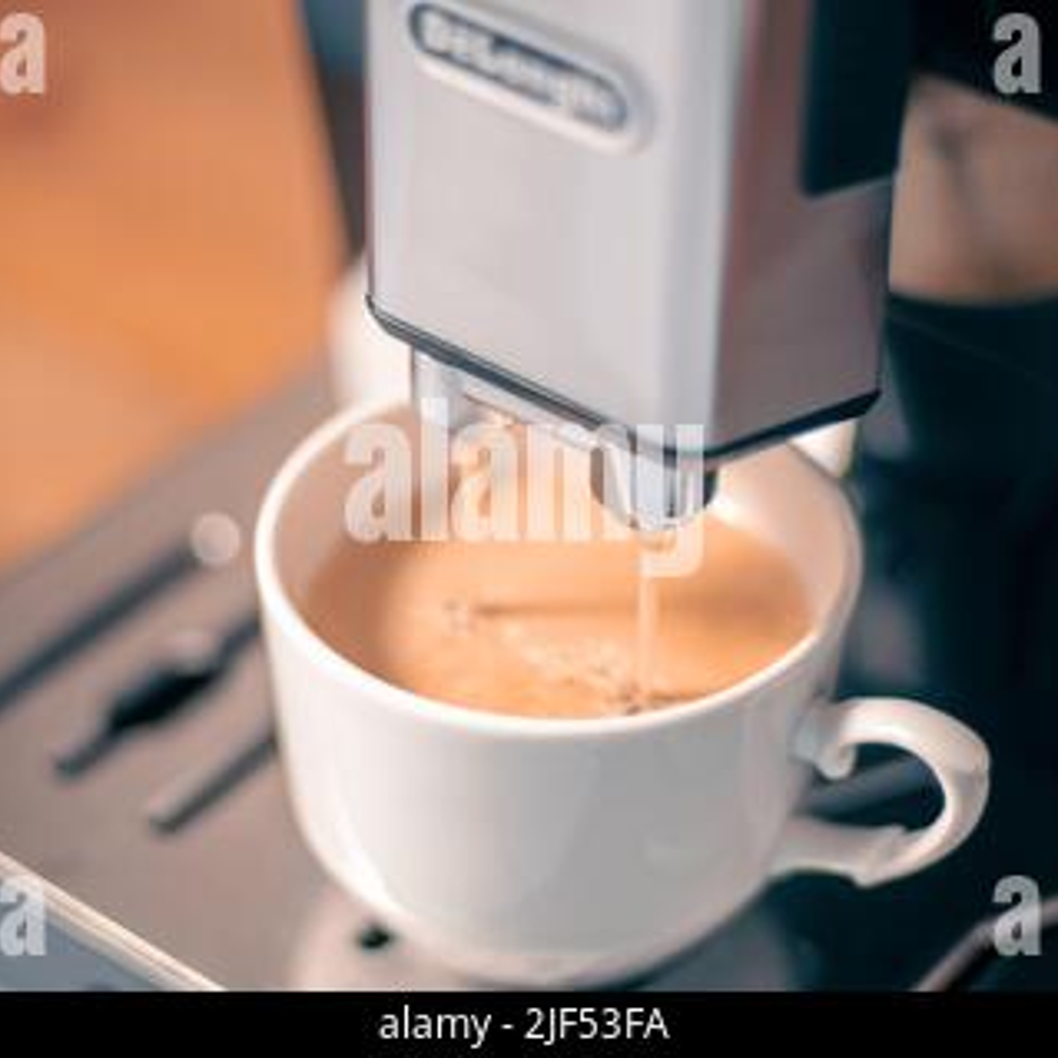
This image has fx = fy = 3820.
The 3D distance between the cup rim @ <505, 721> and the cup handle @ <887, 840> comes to 8 cm.
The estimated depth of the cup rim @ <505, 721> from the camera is 58 cm.
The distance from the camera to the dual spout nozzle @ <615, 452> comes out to 55 cm.
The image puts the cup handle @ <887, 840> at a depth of 62 cm.
